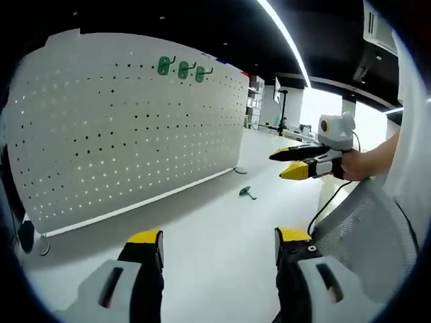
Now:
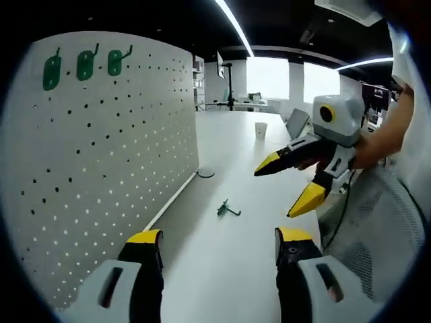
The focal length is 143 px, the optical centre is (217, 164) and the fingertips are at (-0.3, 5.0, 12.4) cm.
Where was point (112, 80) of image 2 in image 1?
[179, 81]
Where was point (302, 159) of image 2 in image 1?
[306, 156]
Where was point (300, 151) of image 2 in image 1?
[304, 150]
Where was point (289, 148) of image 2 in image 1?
[297, 147]
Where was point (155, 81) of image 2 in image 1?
[214, 91]
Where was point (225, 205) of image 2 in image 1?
[247, 190]
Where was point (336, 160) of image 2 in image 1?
[324, 155]
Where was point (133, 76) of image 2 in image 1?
[195, 83]
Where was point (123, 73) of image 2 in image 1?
[188, 79]
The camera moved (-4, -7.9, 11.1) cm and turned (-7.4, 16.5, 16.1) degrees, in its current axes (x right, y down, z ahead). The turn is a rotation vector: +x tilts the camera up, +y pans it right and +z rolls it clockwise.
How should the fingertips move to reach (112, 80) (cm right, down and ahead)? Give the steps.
In image 1: (179, 81)
Lens distortion: too large to triangulate
Depth by eye ~ 13.4 cm
Right of the camera ~ -15.0 cm
Down from the camera ~ -12.0 cm
Offset = (right, down, depth) - fingertips = (-15.0, -12.0, 13.4) - (-0.3, 5.0, 12.4) = (-14.7, -17.0, 1.0) cm
Is that point where the fingertips would close? no
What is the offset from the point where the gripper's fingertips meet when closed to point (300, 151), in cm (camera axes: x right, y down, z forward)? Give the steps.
In image 1: (304, 150)
Lens distortion: too large to triangulate
Depth by eye ~ 19.4 cm
Right of the camera ~ 12.7 cm
Down from the camera ~ -2.0 cm
Offset = (right, down, depth) - fingertips = (12.7, -2.0, 19.4) - (-0.3, 5.0, 12.4) = (13.0, -7.0, 7.0) cm
Is that point where the fingertips would close? no
